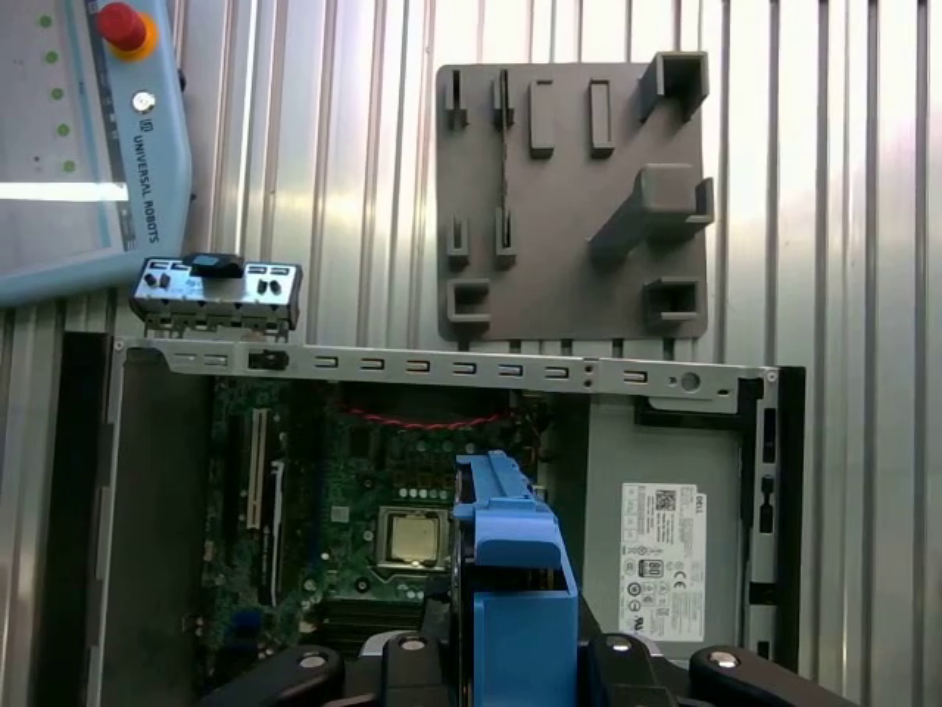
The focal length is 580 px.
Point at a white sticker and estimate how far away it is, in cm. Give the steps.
Pixel: (663, 578)
Edge pixels: (661, 639), (664, 483)
Apparent span = √((664 - 661)² + (639 - 483)²) = 156 px
Real span ≈ 7.7 cm
Distance from the camera = focal length · real span / apparent span = 580 · 7.7 / 156 = 28.6 cm
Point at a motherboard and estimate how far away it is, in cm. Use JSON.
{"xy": [331, 477], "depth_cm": 42.7}
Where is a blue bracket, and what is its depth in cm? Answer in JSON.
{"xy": [524, 629], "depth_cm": 11.3}
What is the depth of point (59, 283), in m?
0.423
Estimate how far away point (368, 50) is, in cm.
46.1
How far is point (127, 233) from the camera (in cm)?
41.8
